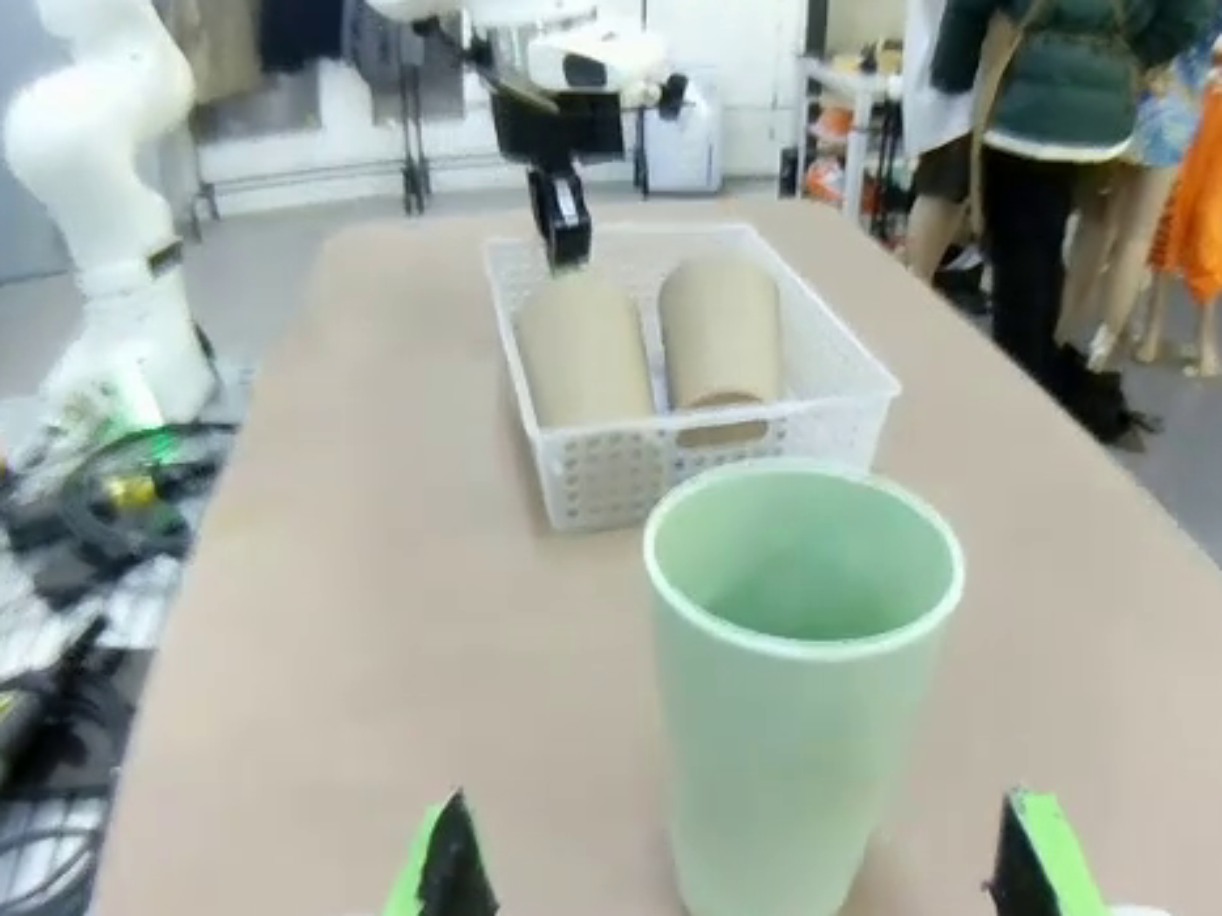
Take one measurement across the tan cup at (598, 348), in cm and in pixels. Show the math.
Real span ≈ 7.3 cm
Edges: (524, 362), (642, 340)
Apparent span = sqrt((642 - 524)^2 + (362 - 340)^2) = 120 px
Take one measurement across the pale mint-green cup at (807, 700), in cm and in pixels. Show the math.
Real span ≈ 7.2 cm
Edges: (667, 713), (927, 689)
Apparent span = sqrt((927 - 667)^2 + (713 - 689)^2) = 261 px
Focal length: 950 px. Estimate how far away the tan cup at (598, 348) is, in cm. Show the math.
Distance from the camera = focal length * real span / apparent span = 950 * 7.3 / 120 = 57.8 cm
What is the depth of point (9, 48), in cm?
267.2
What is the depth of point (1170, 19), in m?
1.68
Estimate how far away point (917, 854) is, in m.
0.36
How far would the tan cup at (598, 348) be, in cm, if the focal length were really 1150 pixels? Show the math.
Distance from the camera = focal length * real span / apparent span = 1150 * 7.3 / 120 = 70.0 cm
